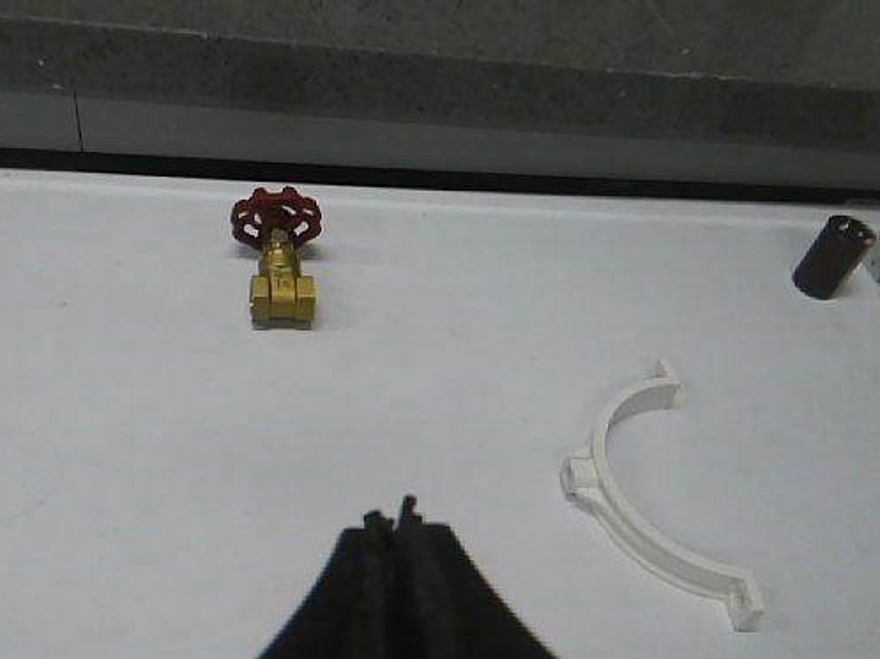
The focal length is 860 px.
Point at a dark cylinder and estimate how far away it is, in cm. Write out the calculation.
Pixel: (845, 237)
Edges: (814, 244), (852, 270)
Apparent span = √((852 - 814)² + (270 - 244)²) = 46 px
True span ≈ 2.8 cm
Depth = focal length × true span / apparent span = 860 × 2.8 / 46 = 52.3 cm
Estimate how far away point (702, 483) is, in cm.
45.1
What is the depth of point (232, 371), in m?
0.453
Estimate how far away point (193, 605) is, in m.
0.363
